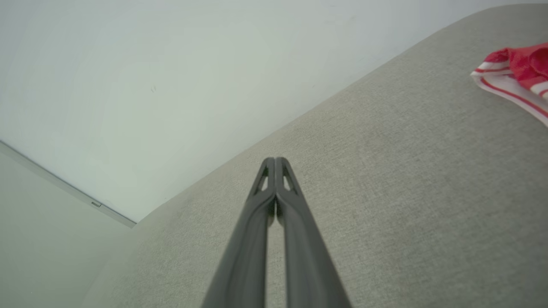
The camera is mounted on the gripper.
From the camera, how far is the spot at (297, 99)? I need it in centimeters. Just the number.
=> 60.6
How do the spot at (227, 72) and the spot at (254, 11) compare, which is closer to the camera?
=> spot at (254, 11)
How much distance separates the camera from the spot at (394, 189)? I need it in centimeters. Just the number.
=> 19.3
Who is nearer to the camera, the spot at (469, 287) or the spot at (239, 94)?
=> spot at (469, 287)
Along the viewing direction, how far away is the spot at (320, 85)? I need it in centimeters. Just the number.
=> 58.2
